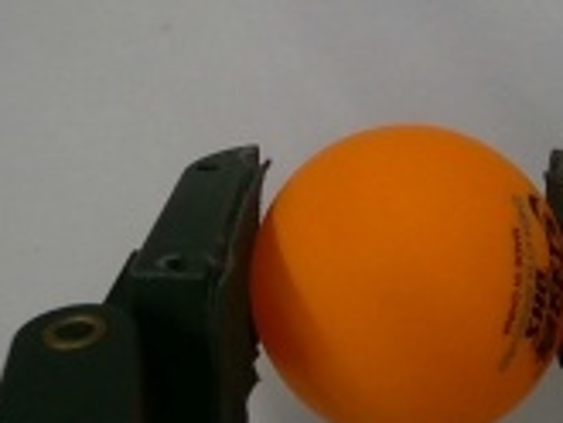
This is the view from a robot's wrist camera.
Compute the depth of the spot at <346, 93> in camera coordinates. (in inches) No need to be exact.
Around 7 inches.
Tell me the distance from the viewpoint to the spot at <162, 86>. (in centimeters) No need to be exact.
The depth is 18 centimeters.
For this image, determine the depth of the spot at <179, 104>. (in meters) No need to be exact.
It's roughly 0.18 meters from the lens.
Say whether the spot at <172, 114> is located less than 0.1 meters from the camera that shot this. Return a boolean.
False
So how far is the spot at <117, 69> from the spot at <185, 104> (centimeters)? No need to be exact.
Just about 2 centimeters.
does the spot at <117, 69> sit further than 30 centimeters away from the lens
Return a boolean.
False
